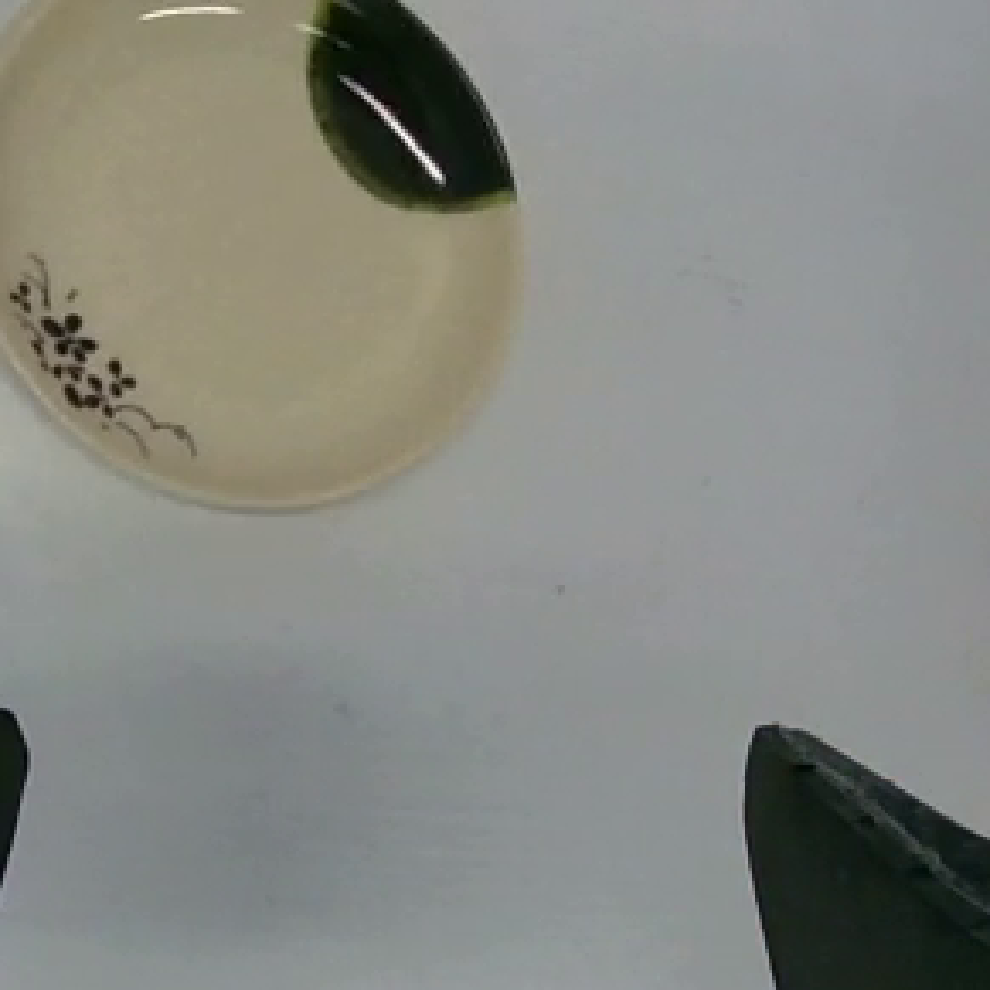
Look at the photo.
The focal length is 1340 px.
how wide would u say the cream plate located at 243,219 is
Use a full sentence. The cream plate located at 243,219 is roughly 156 mm across.
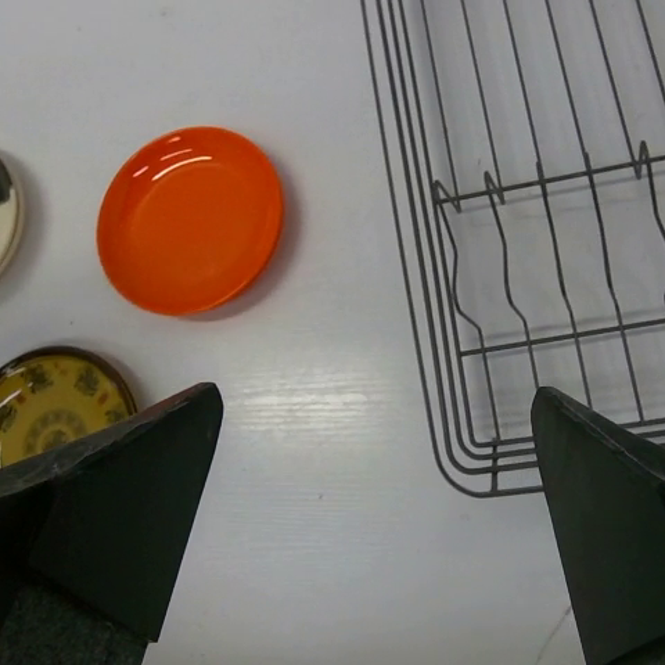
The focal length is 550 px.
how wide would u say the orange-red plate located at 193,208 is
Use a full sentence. The orange-red plate located at 193,208 is roughly 152 mm across.
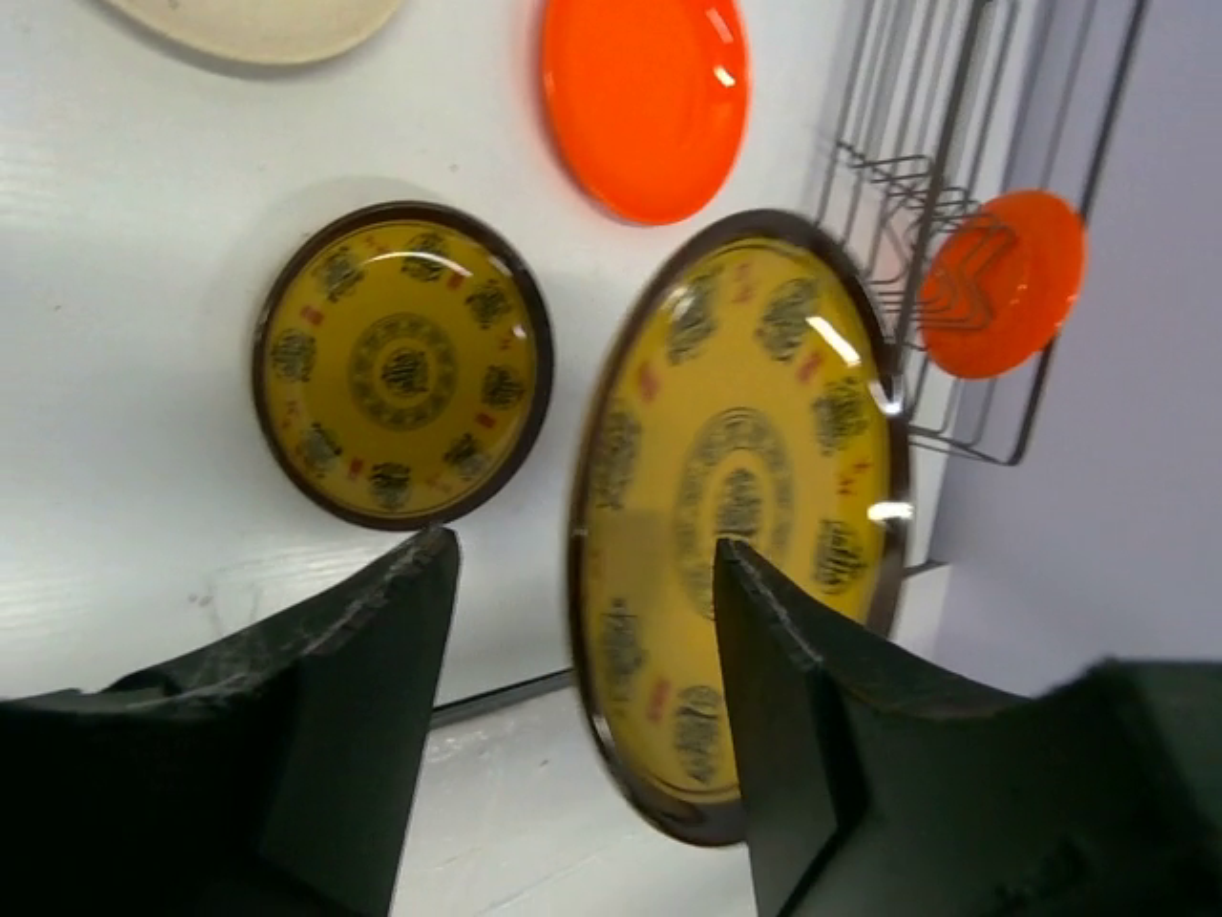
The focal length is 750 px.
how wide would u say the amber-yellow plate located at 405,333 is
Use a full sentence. The amber-yellow plate located at 405,333 is roughly 145 mm across.
